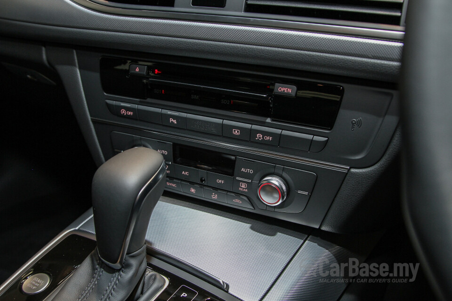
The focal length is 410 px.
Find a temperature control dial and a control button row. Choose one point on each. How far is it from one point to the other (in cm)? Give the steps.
Temperature control dial: at (272, 190), depth ≈ 40.4 cm
Control button row: at (220, 126), depth ≈ 40.2 cm
Offset in the image plane ≈ 8.1 cm
Depth offset = 40.4 − 40.2 = 0.2 cm
Total distance = √(offset in the image plane² + depth offset²) = √(8.1² + 0.2²) = 8.1 cm
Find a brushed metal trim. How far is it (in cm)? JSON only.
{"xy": [226, 145], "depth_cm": 41.4}
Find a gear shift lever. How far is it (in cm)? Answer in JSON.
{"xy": [125, 201], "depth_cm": 30.9}
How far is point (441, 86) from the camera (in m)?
0.235
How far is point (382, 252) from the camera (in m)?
0.498
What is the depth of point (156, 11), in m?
0.381
